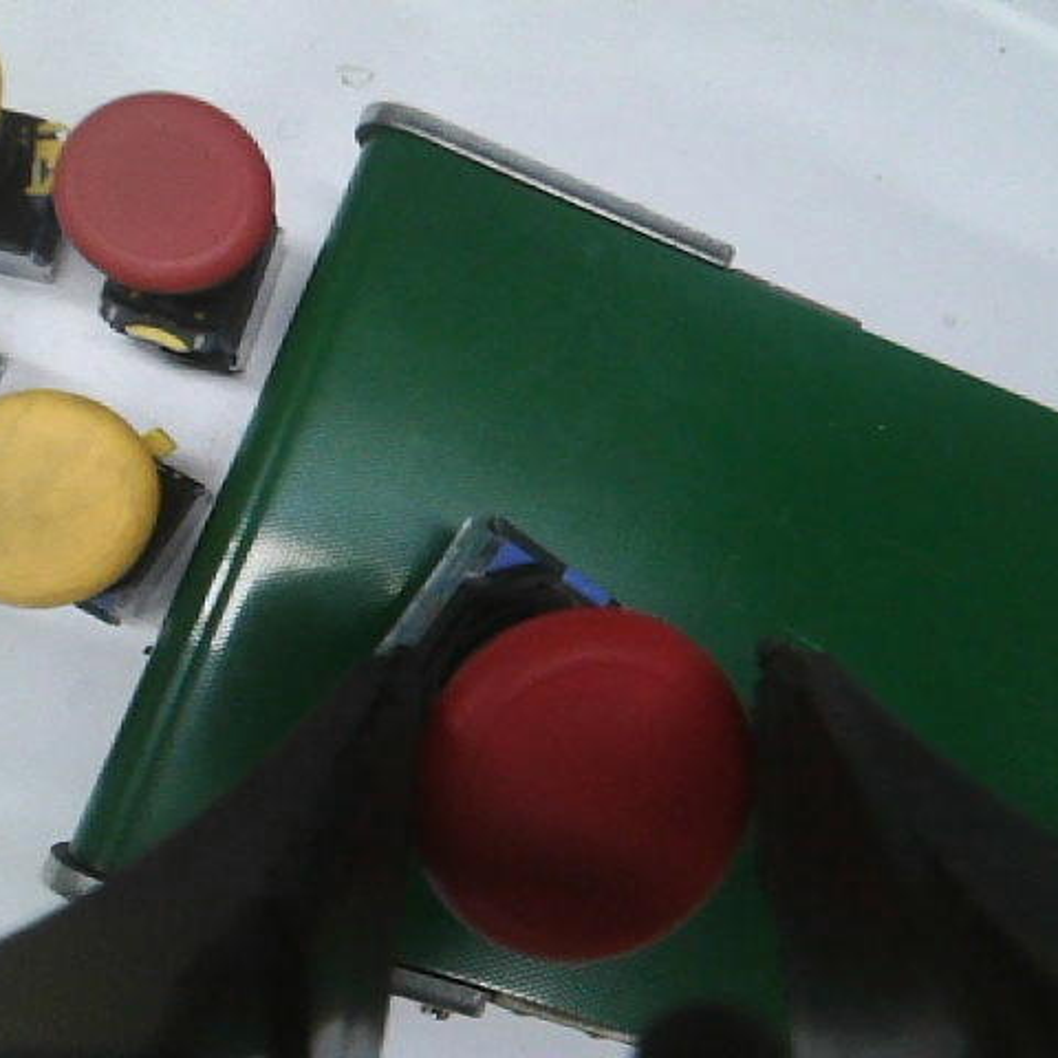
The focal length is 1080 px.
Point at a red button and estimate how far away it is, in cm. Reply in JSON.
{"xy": [164, 188], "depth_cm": 20.0}
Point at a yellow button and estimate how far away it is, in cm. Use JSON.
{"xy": [40, 486], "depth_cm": 18.7}
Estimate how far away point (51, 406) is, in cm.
18.9
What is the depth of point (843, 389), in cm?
23.2
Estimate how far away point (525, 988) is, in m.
0.203
